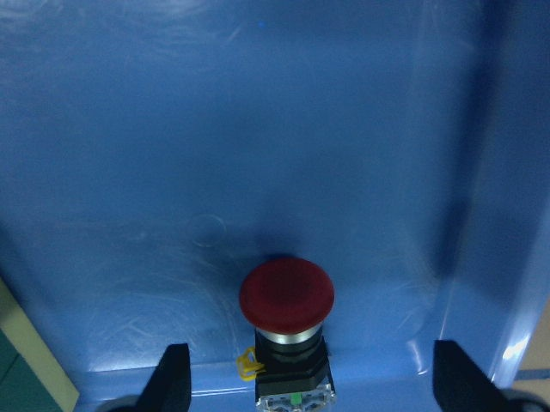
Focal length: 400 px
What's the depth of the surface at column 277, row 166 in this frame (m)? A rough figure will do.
0.16 metres.

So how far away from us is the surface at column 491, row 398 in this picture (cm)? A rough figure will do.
11 centimetres.

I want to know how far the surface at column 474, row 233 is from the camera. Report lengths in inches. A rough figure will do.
7 inches.

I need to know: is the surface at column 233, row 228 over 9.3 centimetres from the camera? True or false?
True.

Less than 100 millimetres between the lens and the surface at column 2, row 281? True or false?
False.

